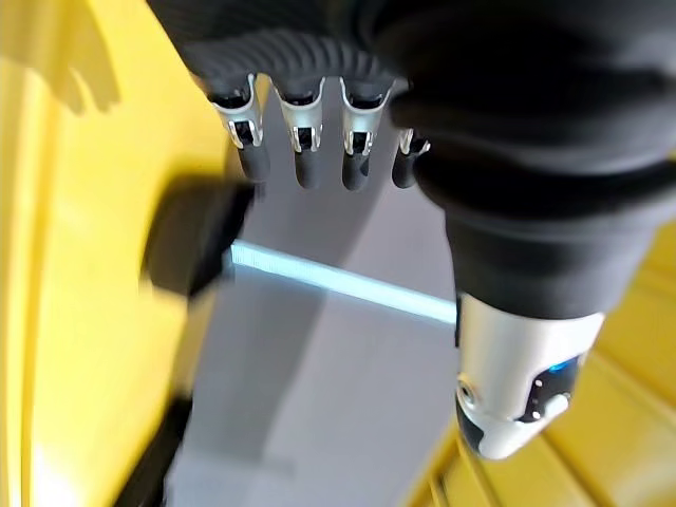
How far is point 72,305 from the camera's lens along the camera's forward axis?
0.670 ft

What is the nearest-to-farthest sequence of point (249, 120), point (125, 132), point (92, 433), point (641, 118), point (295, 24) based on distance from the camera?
point (641, 118) → point (295, 24) → point (249, 120) → point (125, 132) → point (92, 433)

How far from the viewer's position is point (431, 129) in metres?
0.061

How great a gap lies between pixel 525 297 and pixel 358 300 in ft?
2.384

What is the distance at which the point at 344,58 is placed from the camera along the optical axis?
0.072 meters

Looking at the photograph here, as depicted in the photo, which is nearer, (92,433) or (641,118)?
(641,118)

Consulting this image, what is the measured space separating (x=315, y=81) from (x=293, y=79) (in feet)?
0.064

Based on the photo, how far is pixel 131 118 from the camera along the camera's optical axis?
193 millimetres

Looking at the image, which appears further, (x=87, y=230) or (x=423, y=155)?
(x=87, y=230)

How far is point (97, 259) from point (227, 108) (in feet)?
0.515

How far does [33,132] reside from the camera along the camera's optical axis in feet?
0.453

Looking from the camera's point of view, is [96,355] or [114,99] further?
[96,355]

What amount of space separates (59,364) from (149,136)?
0.533 feet

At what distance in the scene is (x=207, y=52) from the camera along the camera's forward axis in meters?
0.078

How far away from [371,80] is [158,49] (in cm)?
18.3

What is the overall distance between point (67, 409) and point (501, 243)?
31.4cm

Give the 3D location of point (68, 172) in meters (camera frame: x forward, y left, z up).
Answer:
(0.163, 0.141, 0.046)

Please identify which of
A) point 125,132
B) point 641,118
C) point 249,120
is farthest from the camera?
point 125,132

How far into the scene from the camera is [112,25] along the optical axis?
6.11 inches

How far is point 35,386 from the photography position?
0.193m

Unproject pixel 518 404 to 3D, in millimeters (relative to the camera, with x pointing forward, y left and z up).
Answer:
(89, -48, -39)

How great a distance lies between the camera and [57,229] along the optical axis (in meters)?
0.170

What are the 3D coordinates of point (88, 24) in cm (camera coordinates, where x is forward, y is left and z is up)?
(14.4, 11.7, 10.8)
